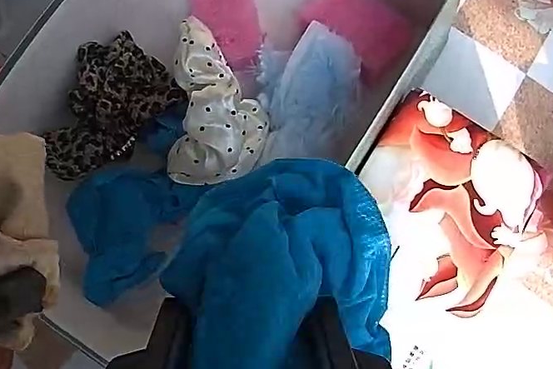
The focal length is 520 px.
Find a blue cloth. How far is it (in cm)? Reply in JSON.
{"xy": [117, 206], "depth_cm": 30.8}
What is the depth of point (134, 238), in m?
0.309
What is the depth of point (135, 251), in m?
0.309
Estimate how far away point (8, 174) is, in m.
0.170
